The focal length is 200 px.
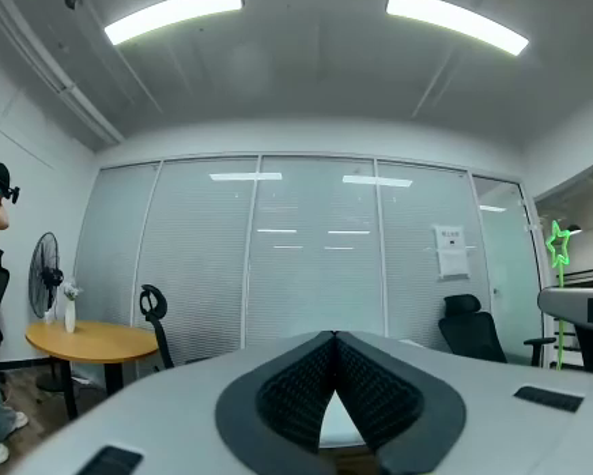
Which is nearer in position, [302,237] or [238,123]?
[302,237]

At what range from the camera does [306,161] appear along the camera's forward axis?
6.135 ft

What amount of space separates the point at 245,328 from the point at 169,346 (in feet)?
2.47

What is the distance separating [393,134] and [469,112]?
1.39m

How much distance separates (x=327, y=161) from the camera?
185.1 cm

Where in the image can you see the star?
(561, 242)

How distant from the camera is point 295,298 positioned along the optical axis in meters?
1.59

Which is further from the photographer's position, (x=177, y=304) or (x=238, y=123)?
(x=238, y=123)

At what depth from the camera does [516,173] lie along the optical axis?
162.7cm

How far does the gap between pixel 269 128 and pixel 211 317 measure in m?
1.84

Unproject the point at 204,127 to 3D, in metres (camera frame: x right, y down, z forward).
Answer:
(-1.047, -1.185, 2.078)

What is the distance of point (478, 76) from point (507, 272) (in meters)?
2.44

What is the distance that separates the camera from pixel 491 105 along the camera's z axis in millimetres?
1709

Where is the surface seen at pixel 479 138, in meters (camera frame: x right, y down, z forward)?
(2.236, -1.271, 1.771)

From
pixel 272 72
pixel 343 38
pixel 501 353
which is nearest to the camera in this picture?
pixel 501 353

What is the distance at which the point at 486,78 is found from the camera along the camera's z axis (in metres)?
1.44

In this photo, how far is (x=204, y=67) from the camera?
6.814 ft

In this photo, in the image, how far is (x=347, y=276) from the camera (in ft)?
5.18
